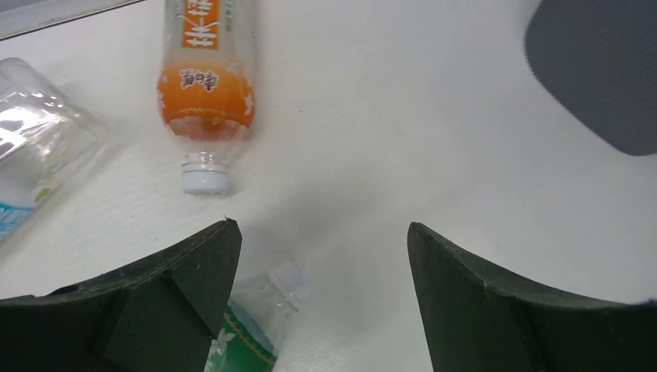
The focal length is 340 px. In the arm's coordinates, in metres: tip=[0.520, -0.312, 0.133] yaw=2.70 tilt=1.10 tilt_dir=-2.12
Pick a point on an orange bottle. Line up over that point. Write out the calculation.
Orange bottle: at (206, 93)
Going straight down, the gripper lands at: (296, 240)
Gap right in the image ~ -0.064 m
Gap up in the image ~ 0.084 m
Image right, in the arm's axes = (cos(yaw), sin(yaw)) = (cos(2.70), sin(2.70)) = (-0.904, 0.427)
Image up, in the arm's axes = (-sin(yaw), cos(yaw)) = (-0.427, -0.904)
Move = gap right * image right + gap up * image up = -0.064 * (-0.904, 0.427) + 0.084 * (-0.427, -0.904) = (0.022, -0.103) m
New position = tip + move = (0.520, -0.312) + (0.022, -0.103) = (0.542, -0.415) m
Length of the move = sqrt(0.022**2 + (-0.103)**2) = 0.105 m
Already lined up (within 0.02 m)? 0.105 >= 0.02, so no
